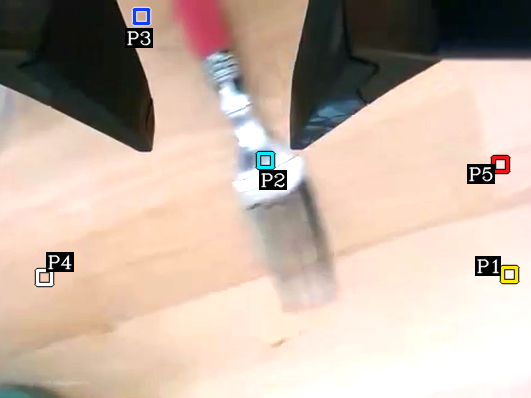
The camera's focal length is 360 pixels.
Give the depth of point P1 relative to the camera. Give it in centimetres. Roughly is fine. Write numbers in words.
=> fifteen centimetres
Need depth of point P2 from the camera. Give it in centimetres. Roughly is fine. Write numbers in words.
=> thirteen centimetres
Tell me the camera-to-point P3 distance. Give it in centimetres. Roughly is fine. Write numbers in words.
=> twelve centimetres
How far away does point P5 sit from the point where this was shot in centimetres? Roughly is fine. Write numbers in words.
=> thirteen centimetres
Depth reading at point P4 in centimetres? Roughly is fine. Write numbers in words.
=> sixteen centimetres
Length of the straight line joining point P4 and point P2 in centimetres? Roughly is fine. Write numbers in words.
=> twelve centimetres
